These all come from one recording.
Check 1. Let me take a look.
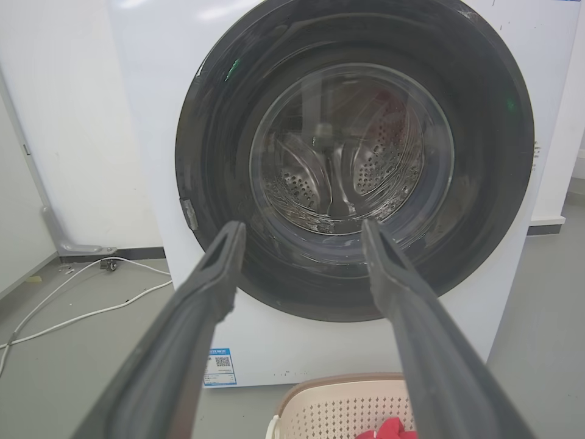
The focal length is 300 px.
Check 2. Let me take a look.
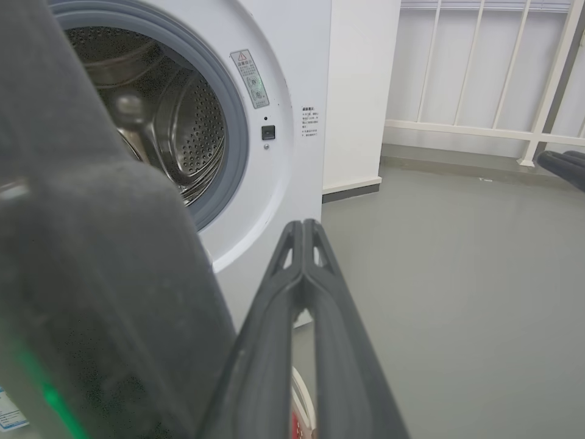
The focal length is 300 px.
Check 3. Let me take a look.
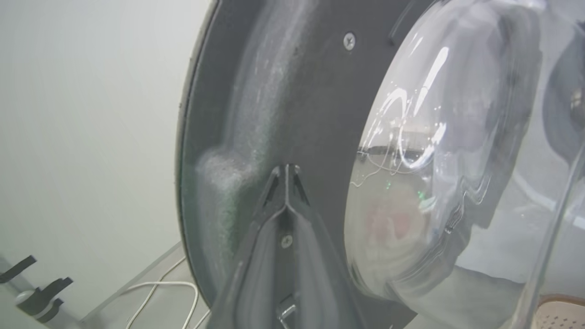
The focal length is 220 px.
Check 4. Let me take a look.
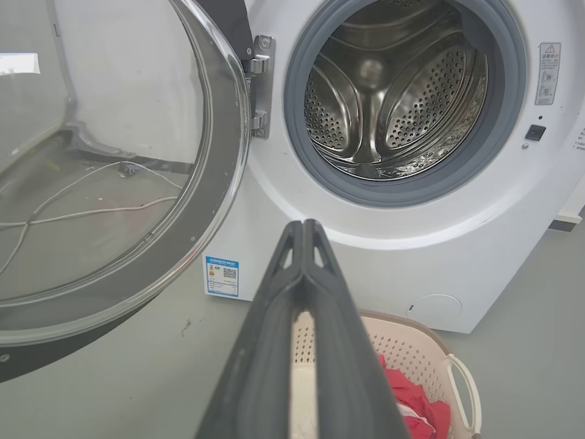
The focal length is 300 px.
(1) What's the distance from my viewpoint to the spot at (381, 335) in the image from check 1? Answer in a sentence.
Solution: Its depth is about 58.0 centimeters.
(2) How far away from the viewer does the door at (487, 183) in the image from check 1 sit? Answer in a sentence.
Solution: It's about 41.2 centimeters away.
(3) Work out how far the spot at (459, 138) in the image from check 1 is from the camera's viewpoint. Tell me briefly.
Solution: 40.2 centimeters or so.
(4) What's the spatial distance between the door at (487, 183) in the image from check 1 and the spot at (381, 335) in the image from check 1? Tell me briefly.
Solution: roughly 34.1 centimeters
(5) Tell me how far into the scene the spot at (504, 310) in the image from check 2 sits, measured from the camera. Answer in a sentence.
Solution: The depth is 75.8 centimeters.
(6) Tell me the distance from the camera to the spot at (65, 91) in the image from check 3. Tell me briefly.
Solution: Roughly 53.5 centimeters.
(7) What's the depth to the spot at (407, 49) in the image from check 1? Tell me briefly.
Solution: Depth: 35.0 centimeters.
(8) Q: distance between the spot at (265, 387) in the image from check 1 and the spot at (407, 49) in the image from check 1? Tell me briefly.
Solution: About 69.1 centimeters, straight-line.
